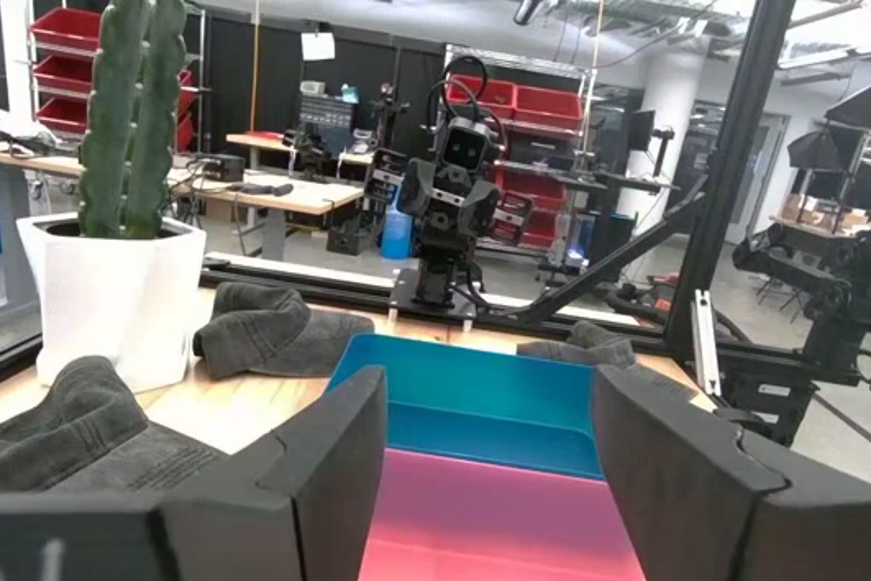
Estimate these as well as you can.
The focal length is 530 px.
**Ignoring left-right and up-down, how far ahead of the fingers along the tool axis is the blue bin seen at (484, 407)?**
37.3cm

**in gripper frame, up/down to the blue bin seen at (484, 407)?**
down: 23.0cm

